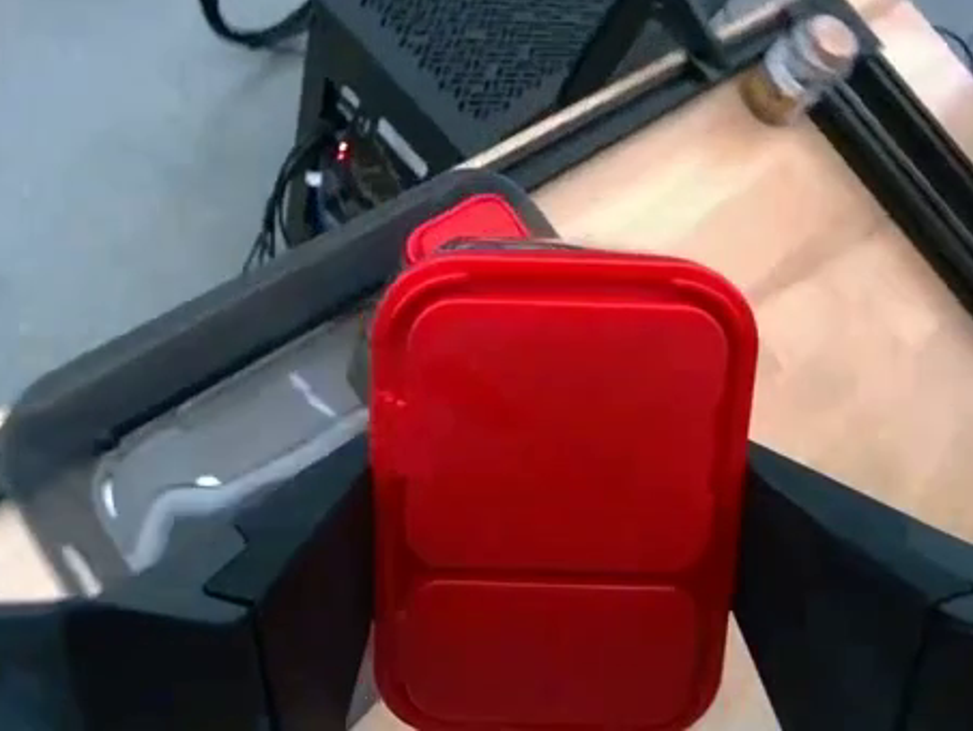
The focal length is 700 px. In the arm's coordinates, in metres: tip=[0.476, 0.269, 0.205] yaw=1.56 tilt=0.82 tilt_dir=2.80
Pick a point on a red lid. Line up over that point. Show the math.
Red lid: pixel (557, 388)
Where the gripper would land: (536, 471)
Offset right in the picture ~ -0.010 m, ignoring height (the point only appears right of the landing spot because of the viewpoint)
Offset up in the picture ~ 0.003 m
Picture right, in the arm's axes = (cos(yaw), sin(yaw)) = (cos(1.56), sin(1.56)) = (0.011, 1.000)
Picture up, in the arm's axes = (-sin(yaw), cos(yaw)) = (-1.000, 0.011)
Move = offset right * picture right + offset up * picture up = -0.010 * (0.011, 1.000) + 0.003 * (-1.000, 0.011) = (-0.003, -0.010) m
New position = tip + move = (0.476, 0.269) + (-0.003, -0.010) = (0.473, 0.259) m
Distance to move = sqrt((-0.003)**2 + (-0.010)**2) = 0.010 m
Lined up to begin with (within 0.02 m)? 0.010 < 0.02, so yes
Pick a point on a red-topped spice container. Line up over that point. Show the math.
Red-topped spice container: pixel (557, 493)
Where the gripper would land: (536, 471)
Offset right in the picture ~ -0.007 m, ignoring height (the point only appears right of the landing spot because of the viewpoint)
Offset up in the picture ~ -0.008 m
Picture right, in the arm's axes = (cos(yaw), sin(yaw)) = (cos(1.56), sin(1.56)) = (0.011, 1.000)
Picture up, in the arm's axes = (-sin(yaw), cos(yaw)) = (-1.000, 0.011)
Move = offset right * picture right + offset up * picture up = -0.007 * (0.011, 1.000) + (-0.008) * (-1.000, 0.011) = (0.008, -0.007) m
New position = tip + move = (0.476, 0.269) + (0.008, -0.007) = (0.484, 0.262) m
Distance to move = sqrt(0.008**2 + (-0.007)**2) = 0.011 m
Lined up to begin with (within 0.02 m)? 0.011 < 0.02, so yes
